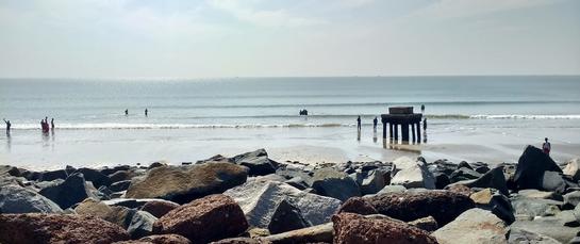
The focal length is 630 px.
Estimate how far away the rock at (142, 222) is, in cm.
608.6
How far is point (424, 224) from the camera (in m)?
5.930
